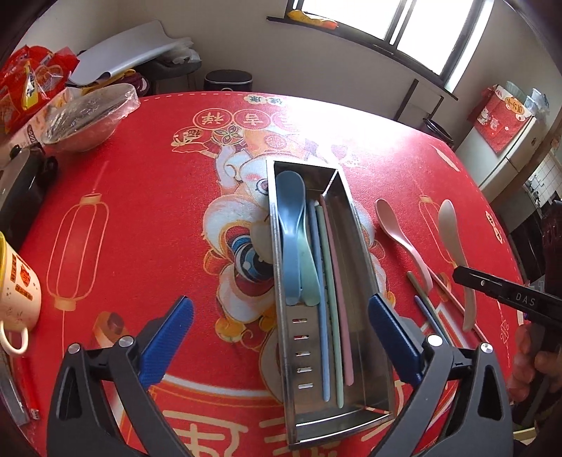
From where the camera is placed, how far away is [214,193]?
0.25 metres

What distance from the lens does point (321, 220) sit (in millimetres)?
250

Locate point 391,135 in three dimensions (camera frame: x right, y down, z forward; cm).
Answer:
(28.8, -25.3, 46.1)

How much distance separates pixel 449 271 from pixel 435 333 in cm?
11.4

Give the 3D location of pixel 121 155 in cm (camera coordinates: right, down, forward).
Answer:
(-24.5, -12.2, 25.3)

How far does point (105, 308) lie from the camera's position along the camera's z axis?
150mm

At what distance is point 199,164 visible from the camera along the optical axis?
10.64 inches

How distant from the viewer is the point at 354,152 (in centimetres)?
36.3

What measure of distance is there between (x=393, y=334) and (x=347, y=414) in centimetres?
13.9

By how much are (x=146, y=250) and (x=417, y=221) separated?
0.38m

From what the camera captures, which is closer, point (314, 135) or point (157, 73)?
point (314, 135)

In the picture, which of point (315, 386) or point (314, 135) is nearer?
point (315, 386)

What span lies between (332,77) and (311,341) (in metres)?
1.32

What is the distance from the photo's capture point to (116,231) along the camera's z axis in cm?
19.4

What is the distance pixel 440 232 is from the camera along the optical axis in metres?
0.19

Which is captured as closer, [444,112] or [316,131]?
[316,131]

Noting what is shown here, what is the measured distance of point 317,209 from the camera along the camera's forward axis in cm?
26.0
